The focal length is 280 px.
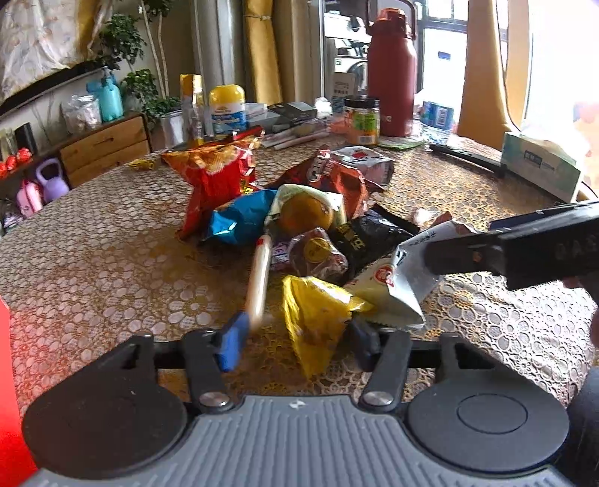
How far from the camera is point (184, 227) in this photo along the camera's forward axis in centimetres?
25.1

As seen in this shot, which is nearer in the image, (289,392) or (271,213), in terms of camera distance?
(289,392)

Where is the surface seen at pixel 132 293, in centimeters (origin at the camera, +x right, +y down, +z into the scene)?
(-13.6, 3.6, 20.3)

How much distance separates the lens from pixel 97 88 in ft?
3.442

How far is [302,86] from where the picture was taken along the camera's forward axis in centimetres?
138.3

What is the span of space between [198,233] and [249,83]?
144.7 centimetres

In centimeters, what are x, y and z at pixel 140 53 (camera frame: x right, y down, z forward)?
(-86.5, -108.2, 108.4)

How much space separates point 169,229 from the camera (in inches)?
10.77

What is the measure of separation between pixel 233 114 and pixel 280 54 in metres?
1.231

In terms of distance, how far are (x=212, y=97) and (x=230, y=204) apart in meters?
0.309

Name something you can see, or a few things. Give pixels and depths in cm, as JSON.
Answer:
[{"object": "round table", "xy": [93, 243], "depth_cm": 26.2}, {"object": "white-silver bag", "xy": [397, 284], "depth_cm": 14.6}, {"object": "yellow packet", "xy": [318, 314], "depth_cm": 12.9}, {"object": "wooden sideboard", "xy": [105, 146], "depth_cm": 112.4}]

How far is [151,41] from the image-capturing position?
109.3cm

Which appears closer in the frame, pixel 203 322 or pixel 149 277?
pixel 203 322

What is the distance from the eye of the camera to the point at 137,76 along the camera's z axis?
1.155 m

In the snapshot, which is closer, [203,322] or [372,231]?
[203,322]

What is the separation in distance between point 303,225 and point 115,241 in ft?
0.693

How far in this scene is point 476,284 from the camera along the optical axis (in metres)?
0.193

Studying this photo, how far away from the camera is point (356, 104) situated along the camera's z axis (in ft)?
1.302
